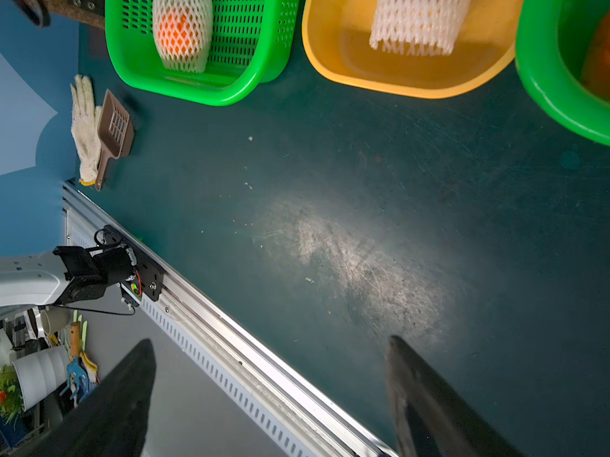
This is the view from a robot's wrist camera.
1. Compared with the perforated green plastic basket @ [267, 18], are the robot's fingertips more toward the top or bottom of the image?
bottom
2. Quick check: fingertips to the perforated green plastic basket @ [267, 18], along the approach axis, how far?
218 millimetres
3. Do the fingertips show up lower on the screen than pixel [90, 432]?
no
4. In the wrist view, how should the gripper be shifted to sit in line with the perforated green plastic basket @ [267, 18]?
1 millimetre right, 106 millimetres up
